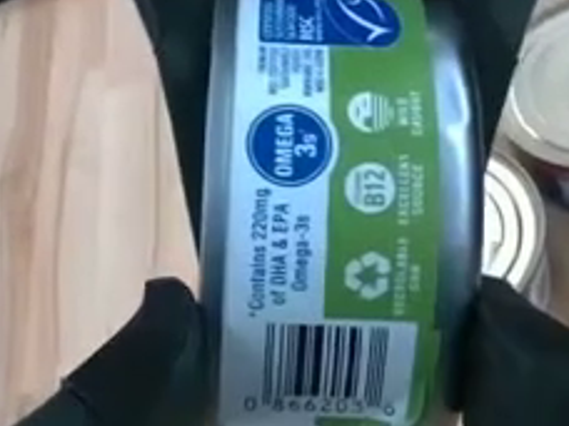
- Identify whichever of the point at <355, 307> and the point at <76, 295> lies farther from the camera.
= point at <76, 295>
- So is the label located at <305, 402> further from the camera than 50 mm, would you say? (yes/no)
= Yes.
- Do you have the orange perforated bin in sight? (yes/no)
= No.
